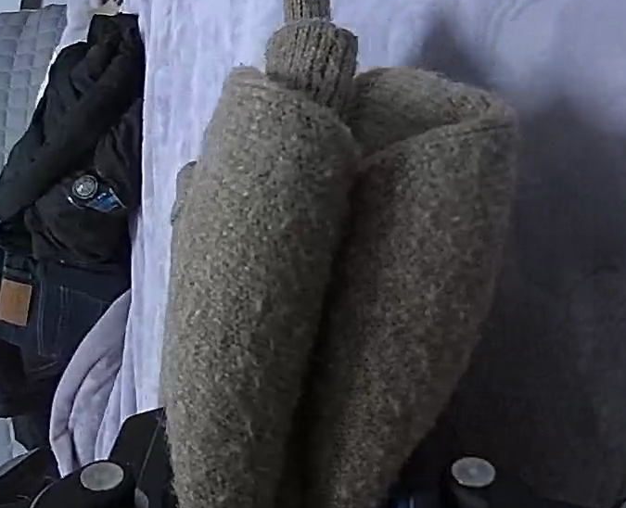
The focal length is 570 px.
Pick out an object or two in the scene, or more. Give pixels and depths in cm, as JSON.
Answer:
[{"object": "sleeve cuff", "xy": [312, 51], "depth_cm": 8.8}]

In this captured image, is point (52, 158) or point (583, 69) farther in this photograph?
point (52, 158)

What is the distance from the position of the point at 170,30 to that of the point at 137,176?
0.980ft

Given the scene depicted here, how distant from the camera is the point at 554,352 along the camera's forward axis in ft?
0.45

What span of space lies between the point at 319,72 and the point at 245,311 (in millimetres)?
39

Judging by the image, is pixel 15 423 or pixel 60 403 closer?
pixel 60 403

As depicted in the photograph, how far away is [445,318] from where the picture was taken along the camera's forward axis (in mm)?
81

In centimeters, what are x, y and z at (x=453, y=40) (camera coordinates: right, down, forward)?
(4.6, -6.8, 17.1)

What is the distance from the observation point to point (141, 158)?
0.83m

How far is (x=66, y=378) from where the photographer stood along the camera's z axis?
103.9cm

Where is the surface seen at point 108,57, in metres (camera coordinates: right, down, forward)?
(-0.329, -0.315, 0.837)

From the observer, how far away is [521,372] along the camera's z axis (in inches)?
5.83

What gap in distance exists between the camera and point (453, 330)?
0.08m

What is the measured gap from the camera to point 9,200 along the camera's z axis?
0.88 m

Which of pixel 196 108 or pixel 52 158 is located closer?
pixel 196 108

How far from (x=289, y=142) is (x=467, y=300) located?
35 millimetres

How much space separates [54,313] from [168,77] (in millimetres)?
605

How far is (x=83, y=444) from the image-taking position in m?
1.06
